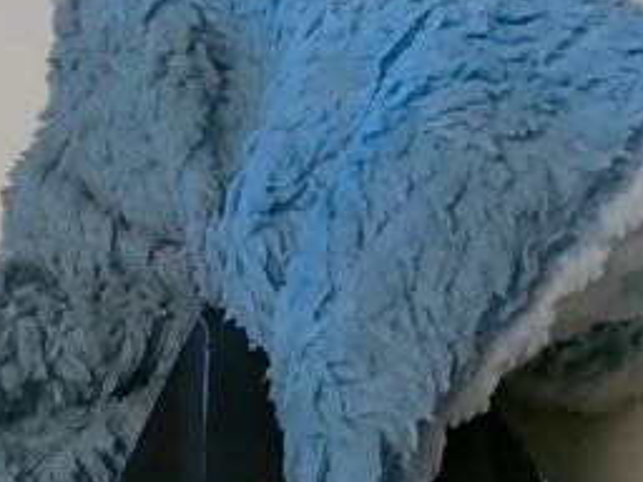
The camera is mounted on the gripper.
<question>Between the fuzzy blue-grey terry rag seen at column 372, row 174 and the spot at column 234, row 101, which is at greater depth?</question>
<answer>The spot at column 234, row 101</answer>
<question>Figure out the depth difference between the spot at column 189, row 11 and the closer spot at column 362, row 337</question>
<answer>1.4 inches</answer>
<question>Which is closest to the camera between the spot at column 91, row 99 and the spot at column 388, row 269?</question>
<answer>The spot at column 388, row 269</answer>
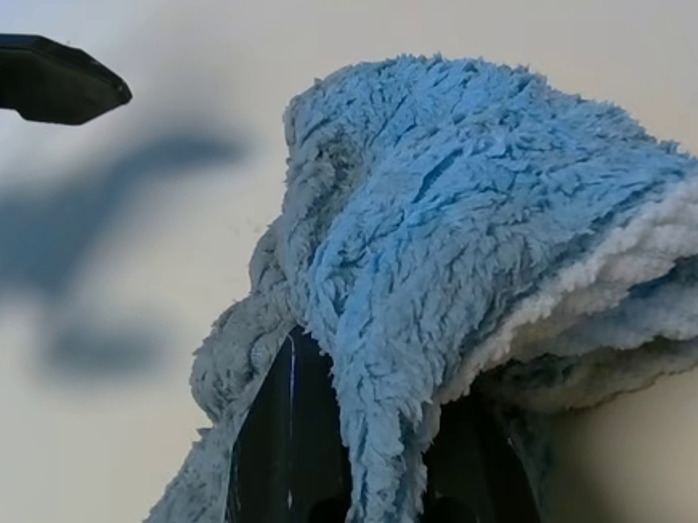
<question>Between the rag seen at column 493, row 227 and the spot at column 475, row 98, which is at greater depth?</question>
<answer>The spot at column 475, row 98</answer>
<question>Figure out the depth difference between the spot at column 235, row 360 and the closer spot at column 469, row 239</question>
<answer>1.3 inches</answer>
<question>Which is closest to the camera between the spot at column 543, row 193 and the spot at column 345, row 100?</question>
<answer>The spot at column 543, row 193</answer>
